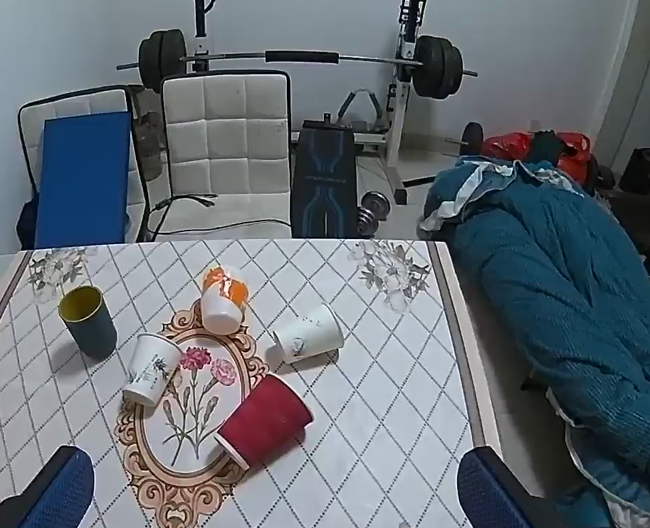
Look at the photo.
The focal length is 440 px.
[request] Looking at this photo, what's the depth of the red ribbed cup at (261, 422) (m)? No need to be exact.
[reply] Approx. 0.5 meters.
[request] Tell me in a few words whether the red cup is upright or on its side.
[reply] Lying on its side
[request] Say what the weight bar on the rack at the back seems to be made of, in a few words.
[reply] Shiny metal
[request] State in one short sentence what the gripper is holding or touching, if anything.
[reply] The gripper isn't holding or touching anything.
